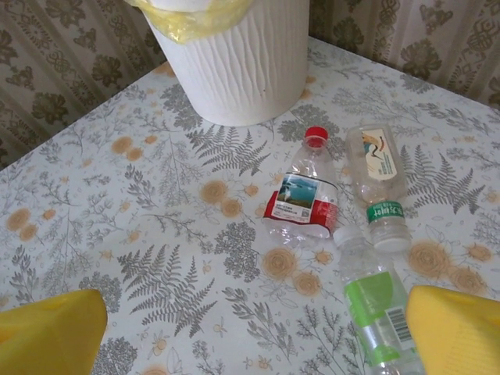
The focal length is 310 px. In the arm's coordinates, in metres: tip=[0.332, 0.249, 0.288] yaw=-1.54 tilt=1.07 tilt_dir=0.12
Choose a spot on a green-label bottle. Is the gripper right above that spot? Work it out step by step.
Green-label bottle: pixel (373, 312)
Where the gripper would land: (297, 374)
Gap right in the image ≈ 0.076 m
Gap up in the image ≈ 0.043 m
Image right, in the arm's axes = (cos(yaw), sin(yaw)) = (cos(-1.54), sin(-1.54)) = (0.031, -1.000)
Image up, in the arm's axes = (-sin(yaw), cos(yaw)) = (1.000, 0.031)
Move = gap right · image right + gap up · image up = 0.076 · (0.031, -1.000) + 0.043 · (1.000, 0.031) = (0.045, -0.075) m
New position = tip + move = (0.332, 0.249) + (0.045, -0.075) = (0.377, 0.174) m
Distance to move = √(0.045² + (-0.075)²) = 0.087 m
Lined up (within 0.02 m)? 0.087 ≥ 0.02, so no
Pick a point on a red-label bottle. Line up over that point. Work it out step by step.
Red-label bottle: pixel (300, 198)
Where the gripper would land: (297, 374)
Gap right in the image ≈ 0.024 m
Gap up in the image ≈ 0.185 m
Image right, in the arm's axes = (cos(yaw), sin(yaw)) = (cos(-1.54), sin(-1.54)) = (0.031, -1.000)
Image up, in the arm's axes = (-sin(yaw), cos(yaw)) = (1.000, 0.031)
Move = gap right · image right + gap up · image up = 0.024 · (0.031, -1.000) + 0.185 · (1.000, 0.031) = (0.186, -0.018) m
New position = tip + move = (0.332, 0.249) + (0.186, -0.018) = (0.518, 0.231) m
Distance to move = √(0.186² + (-0.018)²) = 0.187 m
Lined up already (within 0.02 m)? 0.187 ≥ 0.02, so no
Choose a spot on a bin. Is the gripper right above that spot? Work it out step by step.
Bin: pixel (234, 70)
Where the gripper would land: (297, 374)
Gap right in the image ≈ -0.044 m
Gap up in the image ≈ 0.348 m
Image right, in the arm's axes = (cos(yaw), sin(yaw)) = (cos(-1.54), sin(-1.54)) = (0.031, -1.000)
Image up, in the arm's axes = (-sin(yaw), cos(yaw)) = (1.000, 0.031)
Move = gap right · image right + gap up · image up = -0.044 · (0.031, -1.000) + 0.348 · (1.000, 0.031) = (0.347, 0.055) m
New position = tip + move = (0.332, 0.249) + (0.347, 0.055) = (0.679, 0.304) m
Distance to move = √(0.347² + 0.055²) = 0.351 m
Lined up (within 0.02 m)? 0.351 ≥ 0.02, so no
